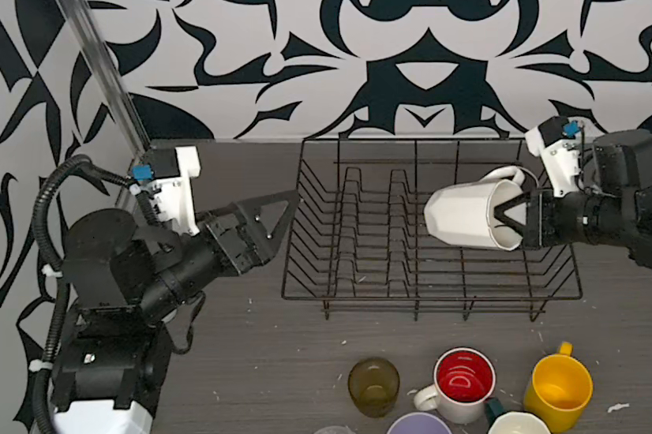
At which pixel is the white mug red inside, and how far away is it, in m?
(465, 377), 0.897 m
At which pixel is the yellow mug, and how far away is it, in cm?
(560, 385), 88.2 cm
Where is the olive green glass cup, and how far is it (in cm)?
(373, 385), 89.2 cm
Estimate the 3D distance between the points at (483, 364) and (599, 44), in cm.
63.9
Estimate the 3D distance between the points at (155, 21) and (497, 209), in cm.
71.8
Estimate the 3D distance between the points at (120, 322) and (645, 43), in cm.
99.9
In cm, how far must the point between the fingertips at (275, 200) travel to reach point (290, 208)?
5.6
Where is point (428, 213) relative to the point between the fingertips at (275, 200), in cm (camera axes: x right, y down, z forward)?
17.7, 1.6, 8.5
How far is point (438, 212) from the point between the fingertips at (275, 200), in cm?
20.6
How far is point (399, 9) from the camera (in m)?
1.05
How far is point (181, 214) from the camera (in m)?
0.60
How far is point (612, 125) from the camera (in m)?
1.26
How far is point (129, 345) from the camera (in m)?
0.51
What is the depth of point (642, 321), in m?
0.98
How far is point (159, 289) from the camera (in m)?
0.56
